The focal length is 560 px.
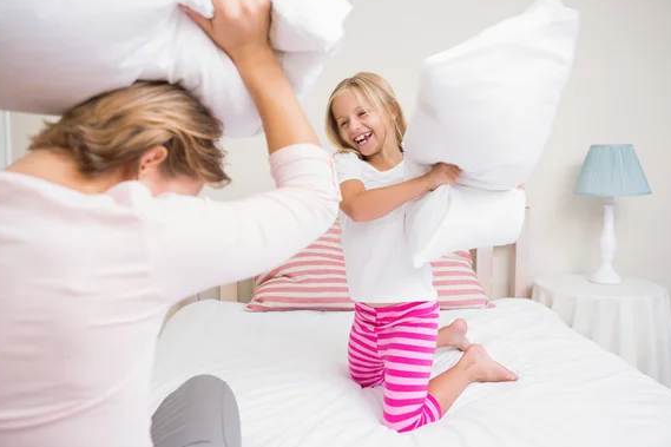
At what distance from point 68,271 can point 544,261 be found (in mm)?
2082

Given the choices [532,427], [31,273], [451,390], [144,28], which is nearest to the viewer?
[31,273]

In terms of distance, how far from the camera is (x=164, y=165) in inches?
23.2

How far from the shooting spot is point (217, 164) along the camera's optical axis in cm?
65

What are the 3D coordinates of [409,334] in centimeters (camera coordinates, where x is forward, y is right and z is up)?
(123, 16, -24)

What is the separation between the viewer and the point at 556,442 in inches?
37.6

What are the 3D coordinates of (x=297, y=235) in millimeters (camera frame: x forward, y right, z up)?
(574, -39, -12)

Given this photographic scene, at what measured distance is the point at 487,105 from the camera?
89 cm

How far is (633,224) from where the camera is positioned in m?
2.25

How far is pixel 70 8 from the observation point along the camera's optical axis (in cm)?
52

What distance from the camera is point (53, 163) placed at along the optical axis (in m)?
0.55

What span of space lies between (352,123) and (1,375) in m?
0.98

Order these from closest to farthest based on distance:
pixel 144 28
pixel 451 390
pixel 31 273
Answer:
1. pixel 31 273
2. pixel 144 28
3. pixel 451 390

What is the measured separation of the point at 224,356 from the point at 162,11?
1.00 metres

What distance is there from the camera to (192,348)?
4.75ft

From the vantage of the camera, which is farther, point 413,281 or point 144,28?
point 413,281

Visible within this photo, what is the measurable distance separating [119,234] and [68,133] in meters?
0.14

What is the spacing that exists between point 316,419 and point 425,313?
34 centimetres

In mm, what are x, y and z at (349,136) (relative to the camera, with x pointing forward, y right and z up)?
(1360, 35, 213)

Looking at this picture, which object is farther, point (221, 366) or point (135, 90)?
point (221, 366)

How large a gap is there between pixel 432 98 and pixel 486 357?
69 cm

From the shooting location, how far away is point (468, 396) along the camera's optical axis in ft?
4.08

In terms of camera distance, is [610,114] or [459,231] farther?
[610,114]
